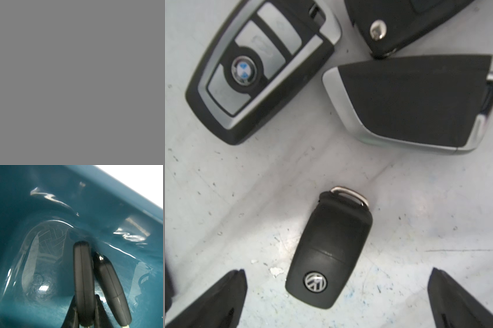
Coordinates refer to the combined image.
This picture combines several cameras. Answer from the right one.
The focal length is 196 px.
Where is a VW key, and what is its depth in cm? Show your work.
Position in the image: (331, 251)
Edge pixels: (306, 303), (354, 191)
Size in pixels = sqrt((354 - 306)^2 + (303 - 191)^2) = 122 px
Actual size ≈ 6.6 cm
Depth = focal length * actual size / size in pixels = 196 * 6.6 / 122 = 10.6 cm
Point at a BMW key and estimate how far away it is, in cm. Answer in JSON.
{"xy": [261, 69], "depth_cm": 8.6}
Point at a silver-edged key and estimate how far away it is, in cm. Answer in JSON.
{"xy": [413, 103], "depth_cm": 8.7}
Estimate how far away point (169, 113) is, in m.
0.112
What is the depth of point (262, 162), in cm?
11.4
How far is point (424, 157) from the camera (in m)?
0.105
